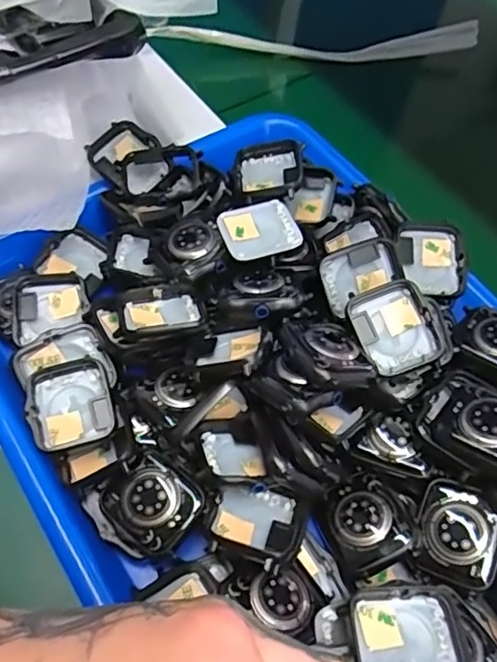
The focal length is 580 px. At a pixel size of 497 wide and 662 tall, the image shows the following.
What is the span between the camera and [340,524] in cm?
25.9

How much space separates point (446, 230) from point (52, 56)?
0.214 meters

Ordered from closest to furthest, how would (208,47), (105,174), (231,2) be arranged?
1. (105,174)
2. (208,47)
3. (231,2)

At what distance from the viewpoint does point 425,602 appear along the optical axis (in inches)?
9.23

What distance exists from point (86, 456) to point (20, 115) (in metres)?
0.162

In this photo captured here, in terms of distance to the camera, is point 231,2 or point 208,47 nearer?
point 208,47

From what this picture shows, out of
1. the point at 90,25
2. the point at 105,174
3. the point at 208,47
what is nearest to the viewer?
the point at 90,25

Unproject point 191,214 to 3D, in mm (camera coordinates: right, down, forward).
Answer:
(-31, -64, 323)

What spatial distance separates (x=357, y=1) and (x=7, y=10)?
0.750m

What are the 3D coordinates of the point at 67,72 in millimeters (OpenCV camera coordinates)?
(-86, -122, 277)

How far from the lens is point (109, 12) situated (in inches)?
10.67

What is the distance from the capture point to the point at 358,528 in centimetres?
25.4

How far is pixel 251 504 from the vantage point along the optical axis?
10.18 inches

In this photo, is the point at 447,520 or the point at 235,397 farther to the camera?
the point at 235,397

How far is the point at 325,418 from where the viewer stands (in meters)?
0.267

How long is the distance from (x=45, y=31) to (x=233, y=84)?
0.237 m

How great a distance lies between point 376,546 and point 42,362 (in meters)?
0.178

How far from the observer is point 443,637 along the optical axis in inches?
8.92

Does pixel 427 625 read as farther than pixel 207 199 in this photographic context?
No

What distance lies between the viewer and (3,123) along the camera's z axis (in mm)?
264

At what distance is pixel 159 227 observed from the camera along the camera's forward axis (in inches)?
12.67

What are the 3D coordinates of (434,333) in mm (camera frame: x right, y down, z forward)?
(88, 1, 280)

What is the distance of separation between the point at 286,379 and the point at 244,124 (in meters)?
0.192
